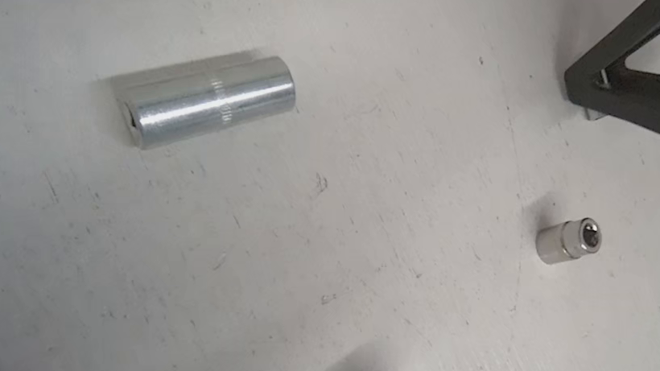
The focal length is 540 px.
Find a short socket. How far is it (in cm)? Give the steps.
Pixel: (564, 241)
Endpoints: (536, 251), (599, 231)
Apparent size = sqrt((599 - 536)^2 + (251 - 231)^2) = 66 px
Actual size ≈ 2.7 cm
Distance from the camera = focal length * actual size / apparent size = 540 * 2.7 / 66 = 22.1 cm
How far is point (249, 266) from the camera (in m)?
0.17
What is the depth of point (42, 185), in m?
0.14
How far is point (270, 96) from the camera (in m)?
0.17
